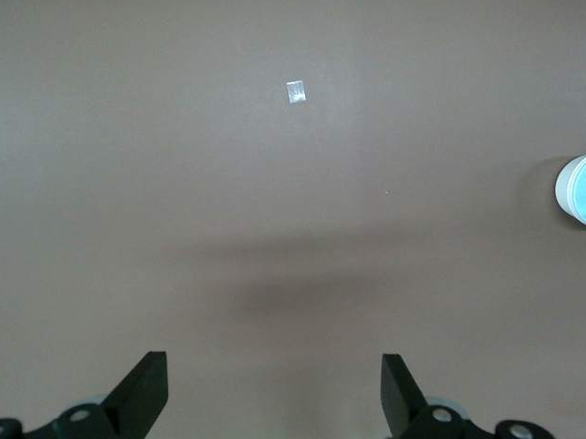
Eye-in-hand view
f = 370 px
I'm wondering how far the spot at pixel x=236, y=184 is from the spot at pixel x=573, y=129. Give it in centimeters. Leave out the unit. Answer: 53.0
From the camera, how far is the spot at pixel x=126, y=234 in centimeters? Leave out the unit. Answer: 59.5
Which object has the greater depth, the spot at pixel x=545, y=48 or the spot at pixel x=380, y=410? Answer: spot at pixel x=380, y=410
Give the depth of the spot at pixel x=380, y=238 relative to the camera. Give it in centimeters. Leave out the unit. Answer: 58.8
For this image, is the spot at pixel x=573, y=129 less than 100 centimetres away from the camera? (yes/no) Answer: yes
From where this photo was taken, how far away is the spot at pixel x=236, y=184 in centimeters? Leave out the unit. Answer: 57.7
